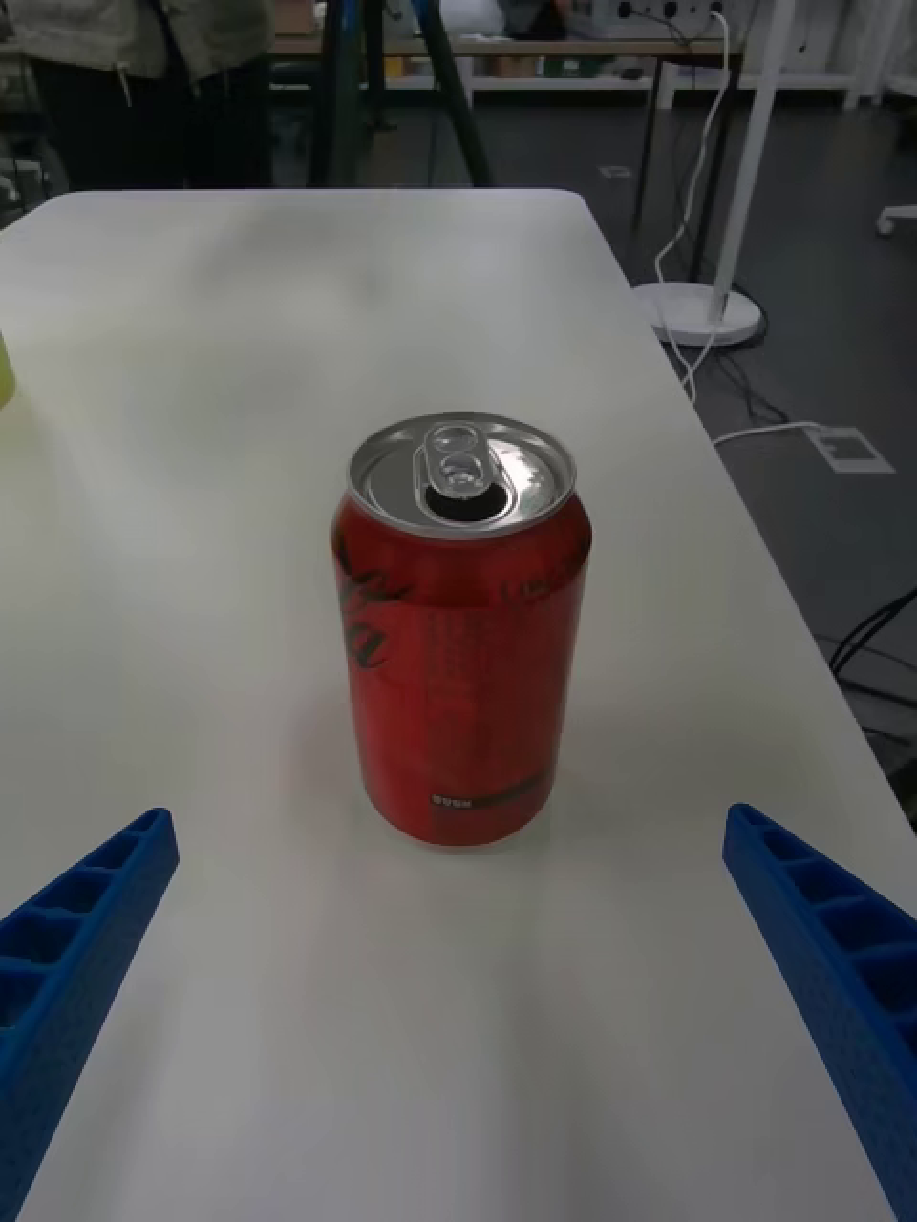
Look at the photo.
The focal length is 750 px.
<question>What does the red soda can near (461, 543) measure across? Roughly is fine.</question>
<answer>59 mm</answer>
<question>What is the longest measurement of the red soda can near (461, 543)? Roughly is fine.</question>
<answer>128 mm</answer>
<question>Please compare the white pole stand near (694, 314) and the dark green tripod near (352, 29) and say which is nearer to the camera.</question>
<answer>the dark green tripod</answer>
